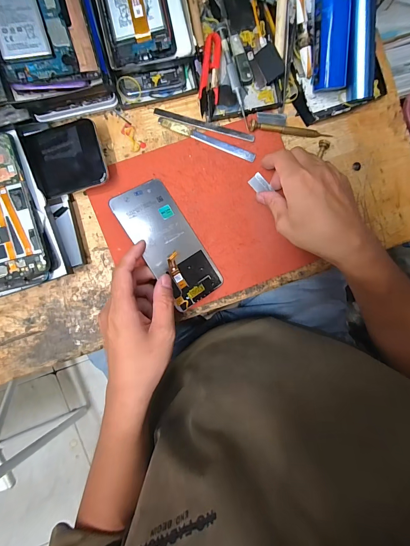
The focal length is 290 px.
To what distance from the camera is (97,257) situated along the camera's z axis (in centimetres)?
36.8

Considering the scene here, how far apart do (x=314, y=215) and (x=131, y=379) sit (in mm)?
246

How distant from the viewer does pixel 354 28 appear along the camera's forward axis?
314mm

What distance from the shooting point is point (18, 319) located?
369 mm

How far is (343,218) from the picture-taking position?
279mm

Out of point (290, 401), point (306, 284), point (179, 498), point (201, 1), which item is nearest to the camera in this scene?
point (179, 498)

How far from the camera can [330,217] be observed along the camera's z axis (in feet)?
0.924

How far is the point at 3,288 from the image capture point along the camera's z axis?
1.111ft

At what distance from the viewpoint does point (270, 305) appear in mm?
536

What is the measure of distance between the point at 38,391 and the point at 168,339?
0.990 meters

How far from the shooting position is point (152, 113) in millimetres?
356

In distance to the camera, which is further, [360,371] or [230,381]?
[230,381]

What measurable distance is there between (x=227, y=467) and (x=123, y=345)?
14.4cm

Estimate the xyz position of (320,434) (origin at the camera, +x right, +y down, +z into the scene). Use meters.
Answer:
(0.102, 0.142, 0.261)

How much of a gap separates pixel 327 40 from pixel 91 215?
1.136 ft

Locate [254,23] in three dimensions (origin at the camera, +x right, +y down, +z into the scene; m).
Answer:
(0.061, -0.307, 0.338)

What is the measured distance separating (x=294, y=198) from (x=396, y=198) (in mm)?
190

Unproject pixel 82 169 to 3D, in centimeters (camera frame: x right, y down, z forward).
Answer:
(-14.0, -12.0, 32.9)

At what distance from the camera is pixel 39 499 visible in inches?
41.89

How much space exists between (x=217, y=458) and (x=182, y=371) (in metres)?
0.199

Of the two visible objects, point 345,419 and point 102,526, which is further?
point 102,526

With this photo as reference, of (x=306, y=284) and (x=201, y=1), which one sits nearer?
(x=201, y=1)

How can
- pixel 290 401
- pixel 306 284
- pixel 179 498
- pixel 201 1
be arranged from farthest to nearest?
1. pixel 306 284
2. pixel 201 1
3. pixel 290 401
4. pixel 179 498
